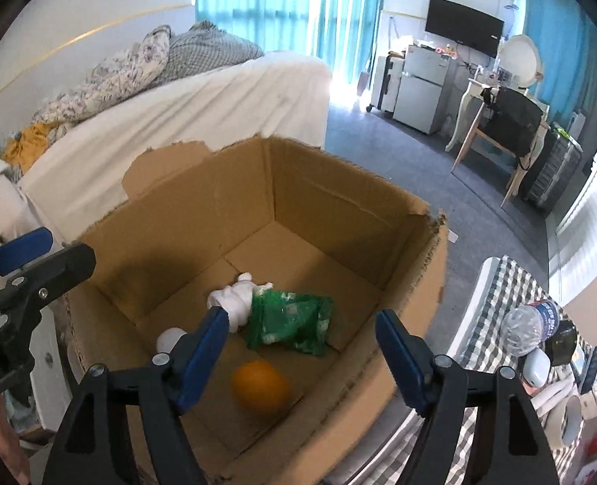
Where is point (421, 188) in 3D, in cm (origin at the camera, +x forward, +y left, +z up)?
(131.9, -73.8, 33.0)

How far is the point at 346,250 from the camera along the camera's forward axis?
0.31 meters

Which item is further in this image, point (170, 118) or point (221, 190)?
point (170, 118)

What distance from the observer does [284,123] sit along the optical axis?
108.2 cm

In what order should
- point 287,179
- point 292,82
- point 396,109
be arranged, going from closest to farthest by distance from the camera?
point 287,179 < point 292,82 < point 396,109

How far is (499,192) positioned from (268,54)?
1906mm

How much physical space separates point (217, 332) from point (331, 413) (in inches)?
2.75

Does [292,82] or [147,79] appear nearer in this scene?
[147,79]

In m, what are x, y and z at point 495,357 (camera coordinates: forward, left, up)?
(0.201, -0.241, -0.140)

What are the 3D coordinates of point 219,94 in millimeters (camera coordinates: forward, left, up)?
(771, 304, 562)

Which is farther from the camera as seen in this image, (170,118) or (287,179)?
(170,118)

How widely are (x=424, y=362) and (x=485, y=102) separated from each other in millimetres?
1665

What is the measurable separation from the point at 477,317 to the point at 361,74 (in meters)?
2.92

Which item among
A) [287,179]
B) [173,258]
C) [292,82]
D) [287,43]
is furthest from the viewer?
[287,43]

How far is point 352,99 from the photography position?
8.060ft

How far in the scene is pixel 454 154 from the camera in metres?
1.68

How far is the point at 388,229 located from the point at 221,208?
20.3cm

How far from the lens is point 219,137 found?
0.89 m

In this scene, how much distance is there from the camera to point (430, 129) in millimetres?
1843

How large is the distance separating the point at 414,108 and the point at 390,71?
418mm

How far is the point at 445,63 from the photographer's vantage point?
1.34 m

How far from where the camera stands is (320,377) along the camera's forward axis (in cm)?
23.2

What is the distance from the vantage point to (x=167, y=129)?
0.70 meters
